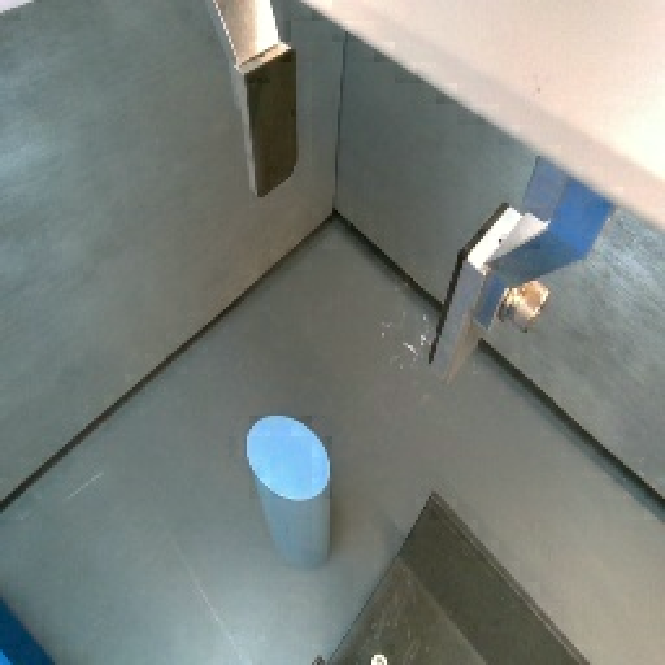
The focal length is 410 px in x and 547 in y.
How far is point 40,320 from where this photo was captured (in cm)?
28.5

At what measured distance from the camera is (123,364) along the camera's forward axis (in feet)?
1.03

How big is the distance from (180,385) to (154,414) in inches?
1.00

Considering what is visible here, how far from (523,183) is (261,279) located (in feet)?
0.75

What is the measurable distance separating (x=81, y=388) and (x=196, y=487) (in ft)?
0.34

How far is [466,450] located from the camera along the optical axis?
0.30m

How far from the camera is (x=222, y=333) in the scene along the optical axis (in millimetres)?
351

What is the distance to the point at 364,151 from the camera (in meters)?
0.38

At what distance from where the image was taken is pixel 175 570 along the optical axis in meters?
0.26

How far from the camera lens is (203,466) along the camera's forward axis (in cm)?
29.6

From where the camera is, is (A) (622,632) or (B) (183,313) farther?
(B) (183,313)

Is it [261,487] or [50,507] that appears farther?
[50,507]

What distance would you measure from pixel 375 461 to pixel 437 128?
0.695 ft

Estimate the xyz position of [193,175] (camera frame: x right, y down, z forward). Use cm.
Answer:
(-10.8, -9.9, 33.5)

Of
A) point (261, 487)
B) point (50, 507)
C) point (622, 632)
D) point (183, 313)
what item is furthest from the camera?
point (183, 313)

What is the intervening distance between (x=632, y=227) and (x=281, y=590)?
30.3 cm

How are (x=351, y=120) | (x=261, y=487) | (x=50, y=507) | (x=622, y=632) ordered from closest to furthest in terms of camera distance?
(x=261, y=487)
(x=622, y=632)
(x=50, y=507)
(x=351, y=120)

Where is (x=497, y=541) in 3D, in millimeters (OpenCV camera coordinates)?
(116, 104, 271)

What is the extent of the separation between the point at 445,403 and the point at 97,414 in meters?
0.27

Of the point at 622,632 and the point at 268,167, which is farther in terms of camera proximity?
the point at 622,632

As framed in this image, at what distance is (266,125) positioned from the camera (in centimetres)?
12.7

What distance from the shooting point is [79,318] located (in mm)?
297

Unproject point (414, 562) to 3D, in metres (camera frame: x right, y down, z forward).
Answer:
(0.057, 0.107, 0.255)
